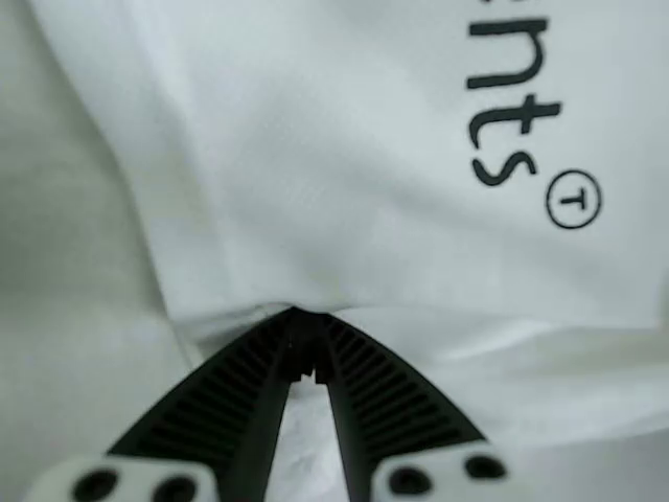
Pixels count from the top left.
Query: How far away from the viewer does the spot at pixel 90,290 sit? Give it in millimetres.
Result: 110 millimetres
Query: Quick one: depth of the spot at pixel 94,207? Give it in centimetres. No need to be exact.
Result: 10 centimetres
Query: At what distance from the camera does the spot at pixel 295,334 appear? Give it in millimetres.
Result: 141 millimetres
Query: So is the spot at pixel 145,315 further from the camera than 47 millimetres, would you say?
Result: yes
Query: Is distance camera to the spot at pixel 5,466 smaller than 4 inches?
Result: no
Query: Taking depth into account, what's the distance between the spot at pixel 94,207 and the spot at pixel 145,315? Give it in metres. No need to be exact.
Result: 0.03 metres
